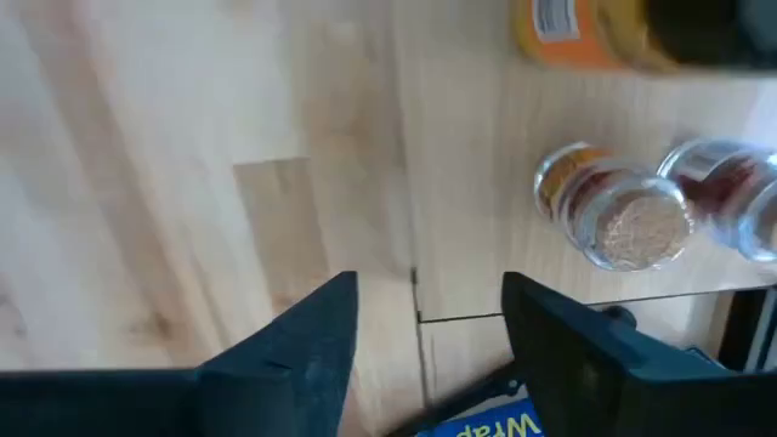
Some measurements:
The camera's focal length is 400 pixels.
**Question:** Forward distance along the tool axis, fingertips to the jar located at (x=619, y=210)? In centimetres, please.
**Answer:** 3.2

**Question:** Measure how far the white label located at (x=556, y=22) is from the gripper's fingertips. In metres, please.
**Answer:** 0.089

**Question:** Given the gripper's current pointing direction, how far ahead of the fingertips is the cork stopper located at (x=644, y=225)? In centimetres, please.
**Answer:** 3.1

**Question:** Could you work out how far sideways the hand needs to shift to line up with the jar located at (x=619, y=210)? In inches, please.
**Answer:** right 2.6

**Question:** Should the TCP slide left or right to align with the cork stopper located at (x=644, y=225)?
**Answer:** right

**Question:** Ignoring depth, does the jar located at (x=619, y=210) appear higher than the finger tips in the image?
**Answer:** yes

